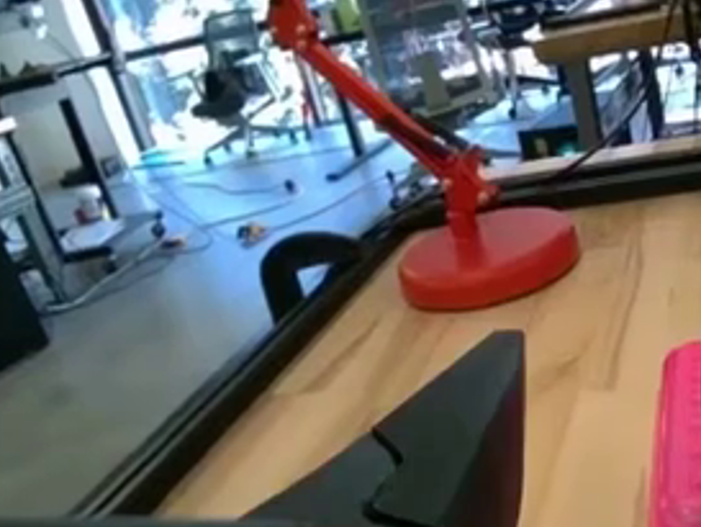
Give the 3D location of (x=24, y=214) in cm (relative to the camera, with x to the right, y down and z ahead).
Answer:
(-141.5, -22.7, 413.0)

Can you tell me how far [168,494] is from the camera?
1.672 feet

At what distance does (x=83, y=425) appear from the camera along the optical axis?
9.318 feet

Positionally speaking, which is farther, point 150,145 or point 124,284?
point 150,145

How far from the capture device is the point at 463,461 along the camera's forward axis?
70 mm

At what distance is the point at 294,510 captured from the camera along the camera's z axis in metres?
0.065

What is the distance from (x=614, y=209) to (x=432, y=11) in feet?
10.817

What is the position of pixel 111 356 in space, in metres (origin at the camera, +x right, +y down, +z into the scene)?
(-0.855, 0.338, 3.389)

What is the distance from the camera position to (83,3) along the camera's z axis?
4.741 m

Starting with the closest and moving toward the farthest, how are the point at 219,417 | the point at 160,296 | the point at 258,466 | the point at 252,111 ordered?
1. the point at 258,466
2. the point at 219,417
3. the point at 160,296
4. the point at 252,111

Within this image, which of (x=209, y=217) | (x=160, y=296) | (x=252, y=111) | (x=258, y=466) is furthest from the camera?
(x=252, y=111)

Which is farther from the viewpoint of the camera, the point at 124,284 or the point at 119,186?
the point at 119,186

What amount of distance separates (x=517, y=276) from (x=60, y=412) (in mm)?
2640

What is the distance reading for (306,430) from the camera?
1.739 feet

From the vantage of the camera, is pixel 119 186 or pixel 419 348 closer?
pixel 419 348

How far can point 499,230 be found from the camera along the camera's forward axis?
685mm

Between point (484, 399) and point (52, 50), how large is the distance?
492.1 centimetres

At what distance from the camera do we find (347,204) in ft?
13.189

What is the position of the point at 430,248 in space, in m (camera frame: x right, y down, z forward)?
(0.068, -0.013, 0.698)

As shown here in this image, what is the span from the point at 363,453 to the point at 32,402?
3.308 m

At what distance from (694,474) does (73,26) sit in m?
4.904

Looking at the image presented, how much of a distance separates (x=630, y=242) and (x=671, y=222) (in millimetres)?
46

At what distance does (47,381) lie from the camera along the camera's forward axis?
3.321 meters
